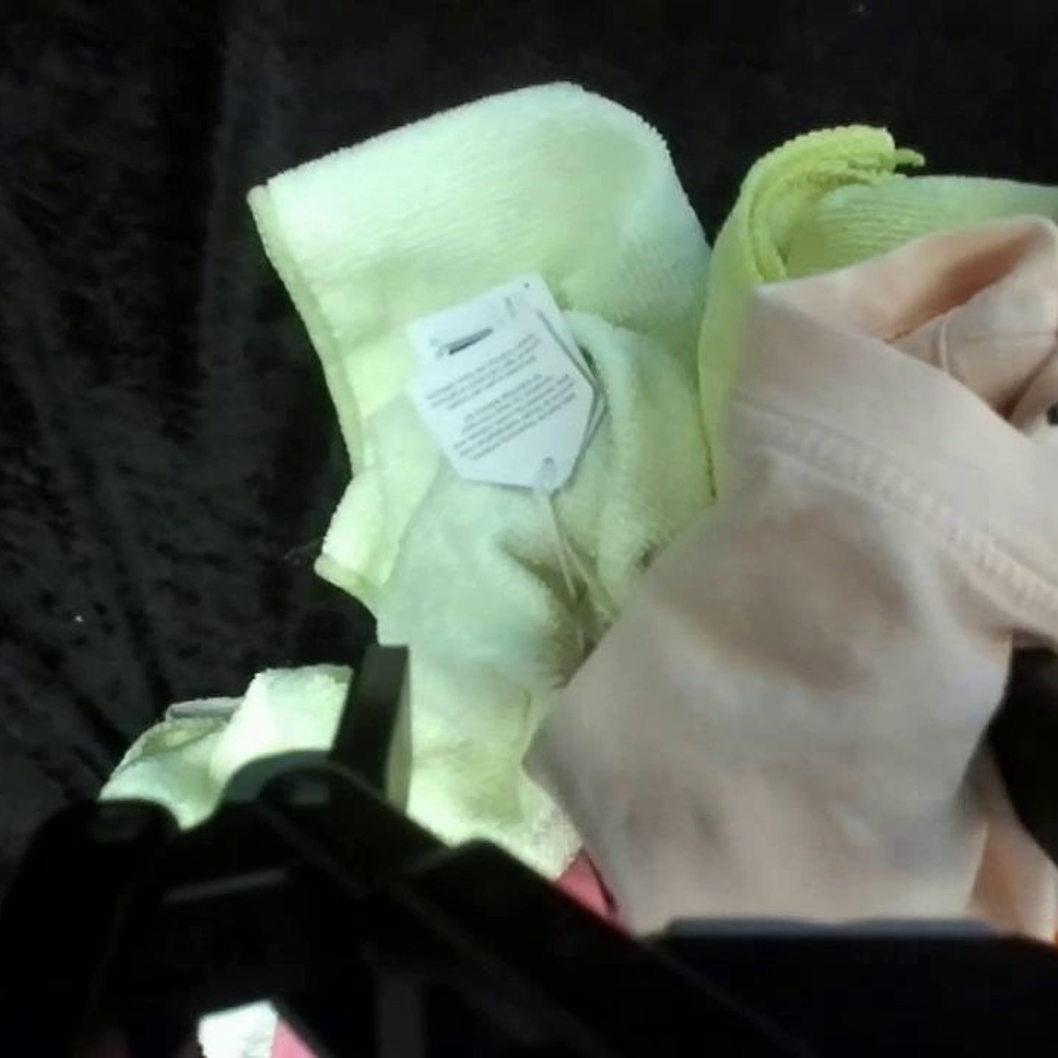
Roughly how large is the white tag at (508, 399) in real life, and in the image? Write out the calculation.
Physical span ≈ 4.8 cm
Edges: (461, 306), (554, 491)
Span in the image = sqrt((554 - 461)^2 + (491 - 306)^2) = 207 px
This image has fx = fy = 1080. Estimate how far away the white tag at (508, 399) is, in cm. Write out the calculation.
Distance from the camera = focal length * physical span / span in the image = 1080 * 4.8 / 207 = 25.0 cm
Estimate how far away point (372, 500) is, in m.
0.266
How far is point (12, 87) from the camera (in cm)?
26.1
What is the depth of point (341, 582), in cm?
27.8
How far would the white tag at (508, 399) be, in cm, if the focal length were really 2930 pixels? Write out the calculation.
Distance from the camera = focal length * physical span / span in the image = 2930 * 4.8 / 207 = 67.9 cm
